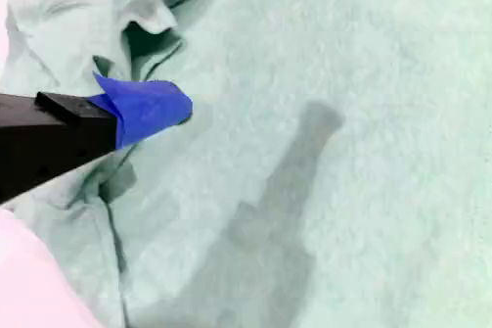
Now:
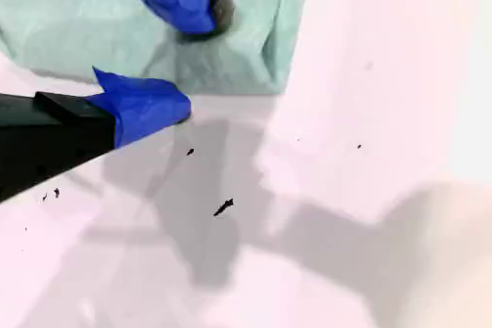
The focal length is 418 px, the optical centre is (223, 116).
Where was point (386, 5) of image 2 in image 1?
out of view
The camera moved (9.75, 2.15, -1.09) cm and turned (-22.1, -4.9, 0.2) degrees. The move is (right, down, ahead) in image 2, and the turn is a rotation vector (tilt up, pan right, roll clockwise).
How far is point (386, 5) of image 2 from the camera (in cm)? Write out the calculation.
Match in image 1: out of view, so can't triangulate
Depth by eye ~ 8.7 cm
